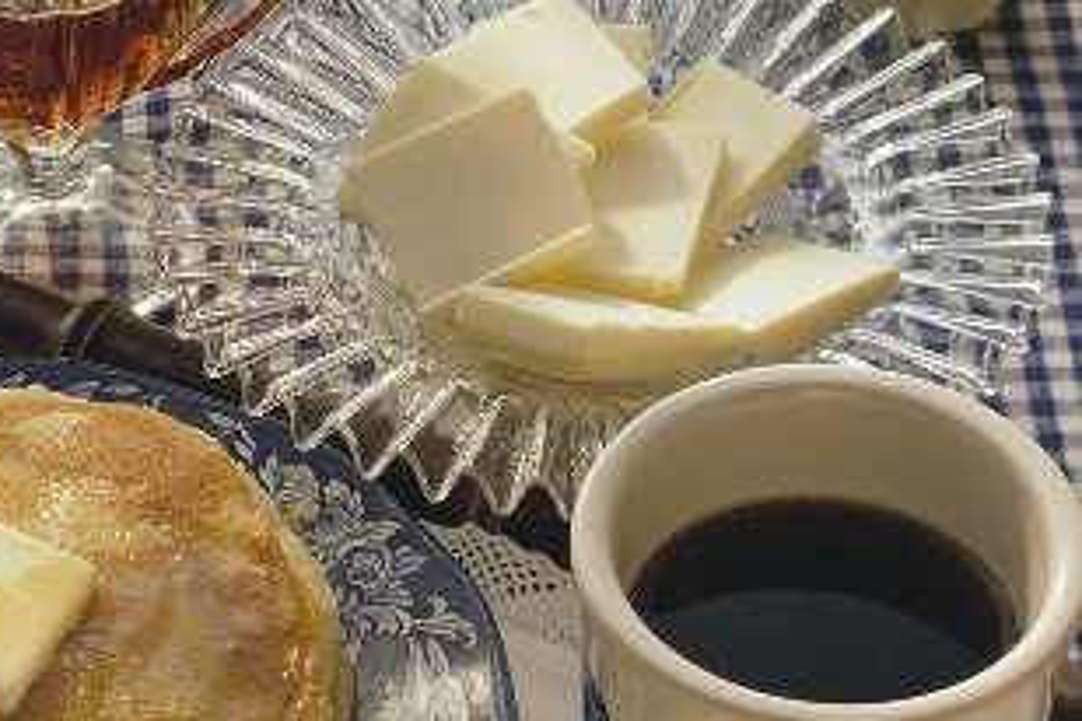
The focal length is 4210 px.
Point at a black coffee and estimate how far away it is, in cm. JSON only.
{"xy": [824, 600], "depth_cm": 79.8}
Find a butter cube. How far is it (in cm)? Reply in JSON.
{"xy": [590, 334], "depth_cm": 92.4}
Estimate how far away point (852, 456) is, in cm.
80.3
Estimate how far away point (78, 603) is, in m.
0.83
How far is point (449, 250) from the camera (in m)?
0.95
